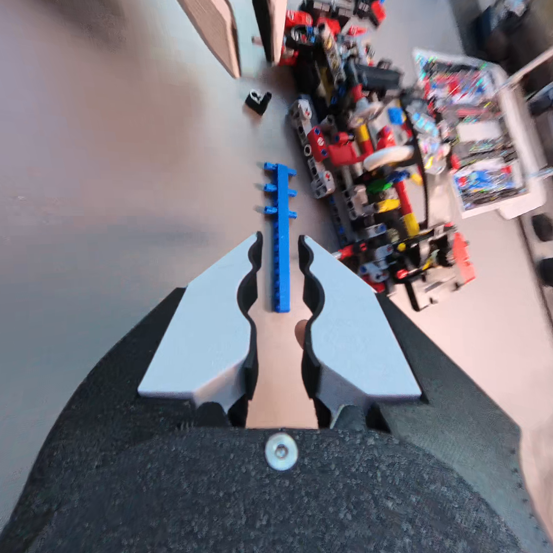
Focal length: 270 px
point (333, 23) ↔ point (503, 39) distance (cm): 38
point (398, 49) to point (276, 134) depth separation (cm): 9
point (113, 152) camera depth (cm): 14
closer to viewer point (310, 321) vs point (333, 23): point (310, 321)
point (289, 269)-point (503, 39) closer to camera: point (289, 269)
